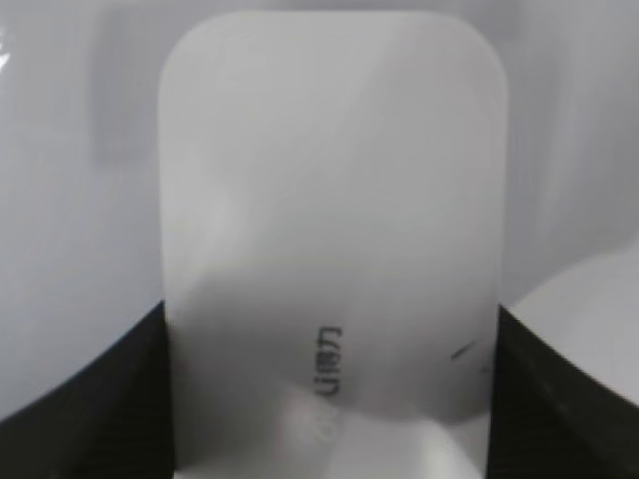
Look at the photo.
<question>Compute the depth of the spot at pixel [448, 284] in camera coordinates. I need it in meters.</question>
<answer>I'd say 0.095 metres.</answer>
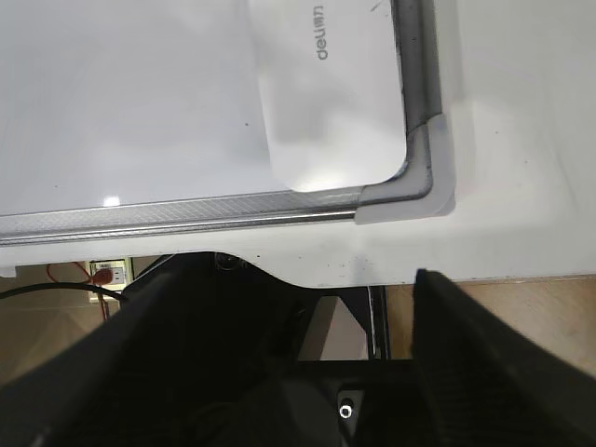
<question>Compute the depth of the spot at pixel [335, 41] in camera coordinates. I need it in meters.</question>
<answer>I'd say 0.196 metres.</answer>
